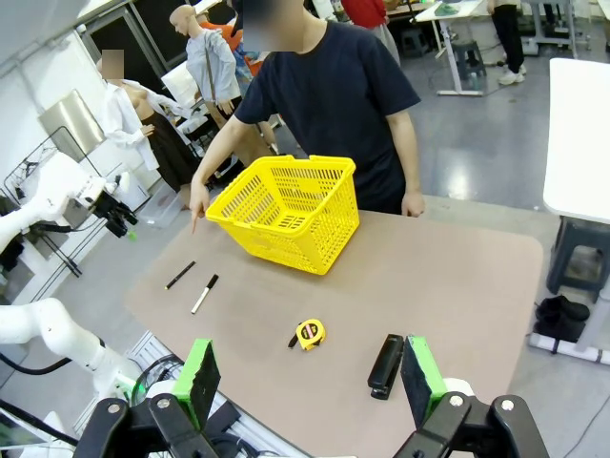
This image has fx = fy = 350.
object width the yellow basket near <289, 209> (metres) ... 0.372
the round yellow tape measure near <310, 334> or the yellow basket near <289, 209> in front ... round yellow tape measure
